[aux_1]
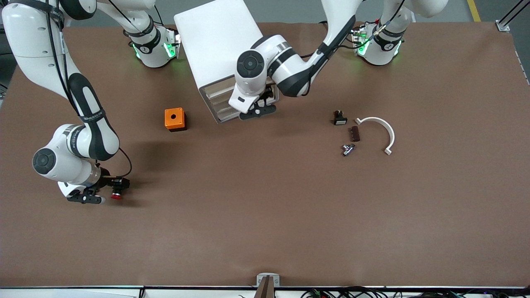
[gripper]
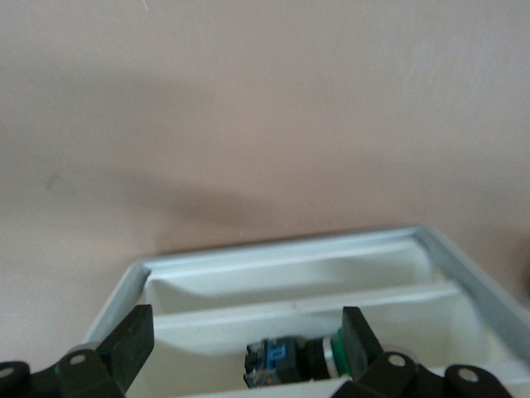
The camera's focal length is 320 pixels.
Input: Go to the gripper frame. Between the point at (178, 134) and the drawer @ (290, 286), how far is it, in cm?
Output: about 17.0 centimetres
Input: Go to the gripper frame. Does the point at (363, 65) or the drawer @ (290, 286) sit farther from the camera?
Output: the drawer @ (290, 286)
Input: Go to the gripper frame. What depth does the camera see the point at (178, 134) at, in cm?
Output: about 27.2 centimetres
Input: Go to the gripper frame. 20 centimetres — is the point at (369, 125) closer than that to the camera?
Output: no
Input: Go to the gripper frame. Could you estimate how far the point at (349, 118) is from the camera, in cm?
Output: about 26.6 centimetres
